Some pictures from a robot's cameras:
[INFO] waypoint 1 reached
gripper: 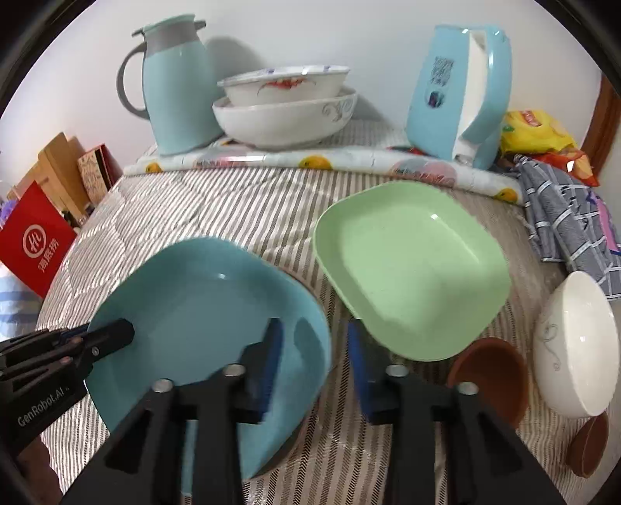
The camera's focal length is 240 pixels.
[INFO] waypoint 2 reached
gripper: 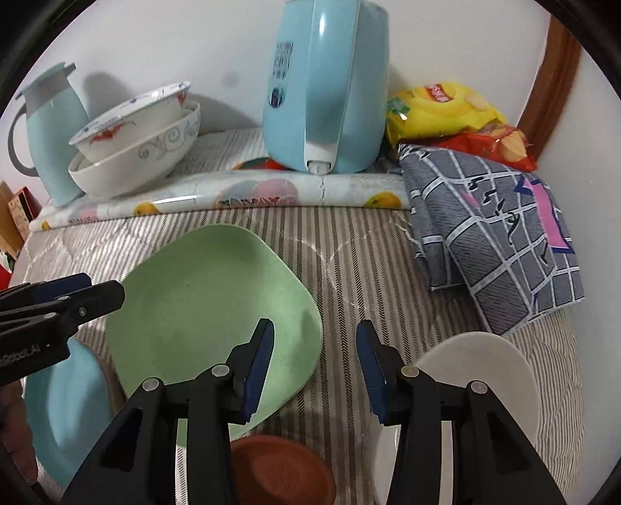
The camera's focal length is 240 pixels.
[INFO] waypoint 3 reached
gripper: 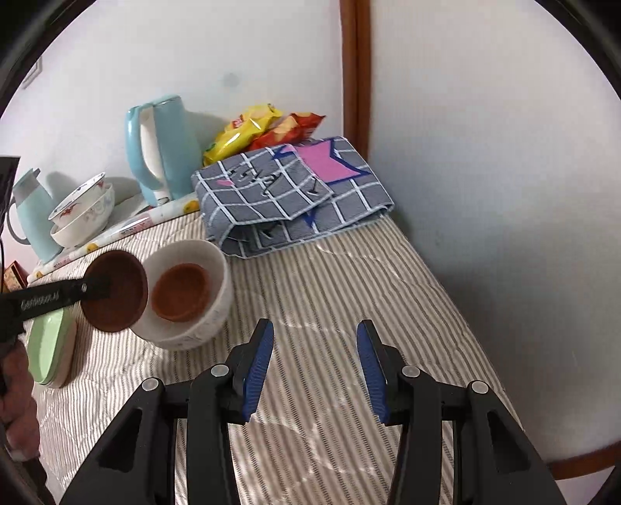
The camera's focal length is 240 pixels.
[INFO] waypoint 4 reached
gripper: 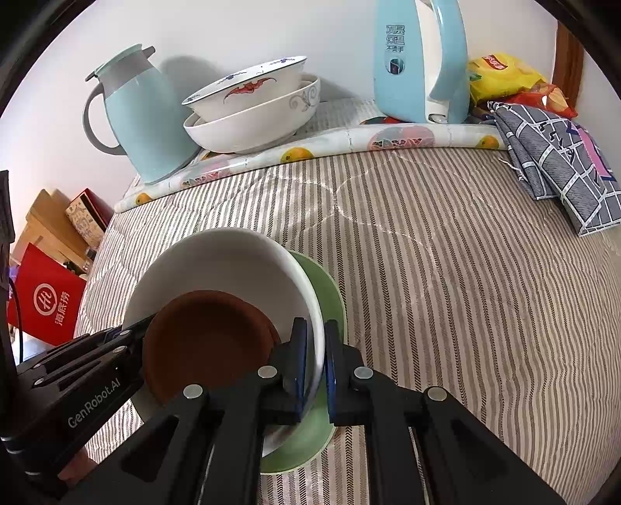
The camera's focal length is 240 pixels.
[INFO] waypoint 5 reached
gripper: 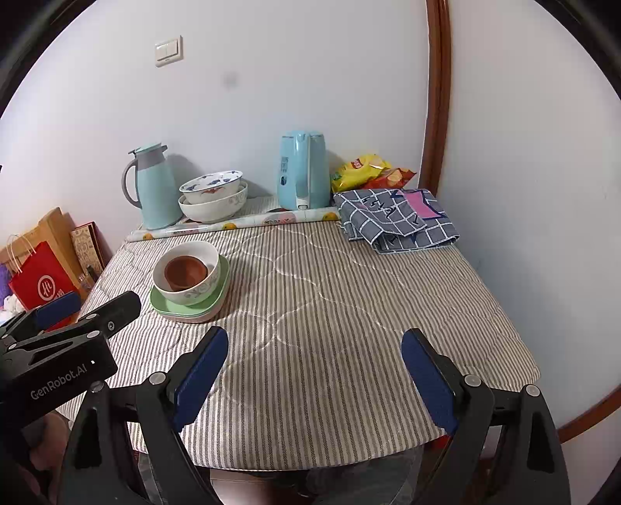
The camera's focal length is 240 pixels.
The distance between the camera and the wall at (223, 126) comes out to 570 millimetres.
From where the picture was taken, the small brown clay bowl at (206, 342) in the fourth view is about 117 millimetres away.
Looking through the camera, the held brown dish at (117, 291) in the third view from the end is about 154 millimetres away.
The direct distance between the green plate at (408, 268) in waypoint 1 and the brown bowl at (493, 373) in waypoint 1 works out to 108 millimetres.
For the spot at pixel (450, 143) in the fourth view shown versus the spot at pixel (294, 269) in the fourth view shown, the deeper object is the spot at pixel (450, 143) in the fourth view shown.
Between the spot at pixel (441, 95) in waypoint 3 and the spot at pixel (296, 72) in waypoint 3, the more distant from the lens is the spot at pixel (296, 72) in waypoint 3.
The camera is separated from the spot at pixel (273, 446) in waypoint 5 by 214 millimetres.
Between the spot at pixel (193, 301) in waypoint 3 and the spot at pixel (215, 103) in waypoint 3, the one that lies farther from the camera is the spot at pixel (215, 103) in waypoint 3.
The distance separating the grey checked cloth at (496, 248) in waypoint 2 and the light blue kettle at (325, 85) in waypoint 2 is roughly 167 millimetres.
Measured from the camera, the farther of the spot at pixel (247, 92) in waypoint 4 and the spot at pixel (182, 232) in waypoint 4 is the spot at pixel (182, 232) in waypoint 4.
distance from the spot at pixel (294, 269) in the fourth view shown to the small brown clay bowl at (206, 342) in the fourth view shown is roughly 65 millimetres
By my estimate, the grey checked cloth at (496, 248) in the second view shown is 140 millimetres from the camera.
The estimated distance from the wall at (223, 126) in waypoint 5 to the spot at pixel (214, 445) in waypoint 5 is 729 millimetres.
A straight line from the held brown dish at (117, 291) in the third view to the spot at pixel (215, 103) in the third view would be 460 millimetres long.
